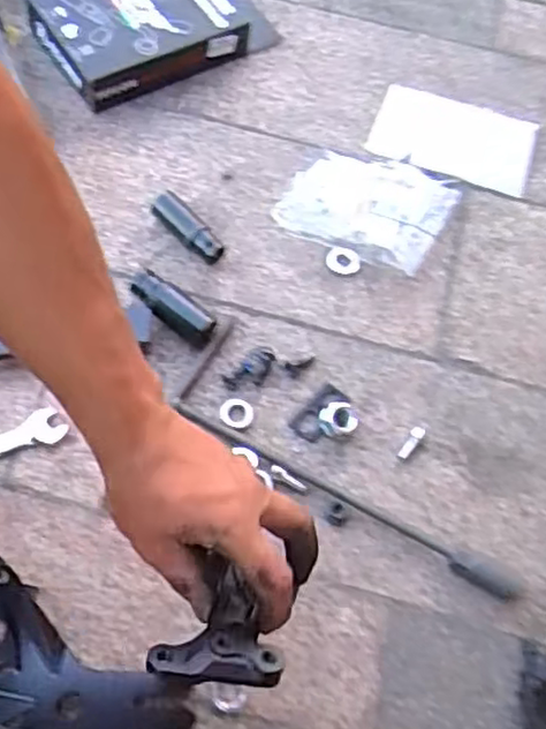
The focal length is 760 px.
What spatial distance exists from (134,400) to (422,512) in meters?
0.28

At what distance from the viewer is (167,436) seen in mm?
395

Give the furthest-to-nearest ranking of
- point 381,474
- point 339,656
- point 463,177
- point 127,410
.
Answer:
point 463,177 > point 381,474 > point 339,656 > point 127,410

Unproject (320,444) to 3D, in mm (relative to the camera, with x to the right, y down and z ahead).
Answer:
(36, 61, 586)

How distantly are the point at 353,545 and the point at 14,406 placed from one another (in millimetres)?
272

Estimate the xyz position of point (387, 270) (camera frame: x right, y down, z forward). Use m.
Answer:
(0.099, -0.082, 0.667)

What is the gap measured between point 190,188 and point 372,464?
0.30 m

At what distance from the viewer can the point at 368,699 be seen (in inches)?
19.89

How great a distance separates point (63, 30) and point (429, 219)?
0.38 m

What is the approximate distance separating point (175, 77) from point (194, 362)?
30.6 cm

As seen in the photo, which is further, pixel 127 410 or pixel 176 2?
pixel 176 2

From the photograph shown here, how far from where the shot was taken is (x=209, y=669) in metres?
0.39

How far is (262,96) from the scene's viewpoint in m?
0.75

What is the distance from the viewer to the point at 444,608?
54.2 centimetres

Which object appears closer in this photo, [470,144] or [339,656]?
[339,656]

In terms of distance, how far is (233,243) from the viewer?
2.179ft

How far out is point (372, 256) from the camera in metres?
0.67

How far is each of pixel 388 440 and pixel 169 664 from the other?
270mm

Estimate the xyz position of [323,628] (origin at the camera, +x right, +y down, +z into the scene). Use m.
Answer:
(0.033, 0.179, 0.523)

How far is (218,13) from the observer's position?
0.74 meters

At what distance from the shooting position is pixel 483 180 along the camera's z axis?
2.393 feet

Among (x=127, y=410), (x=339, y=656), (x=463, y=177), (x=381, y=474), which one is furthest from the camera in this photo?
(x=463, y=177)

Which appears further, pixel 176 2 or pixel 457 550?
pixel 176 2
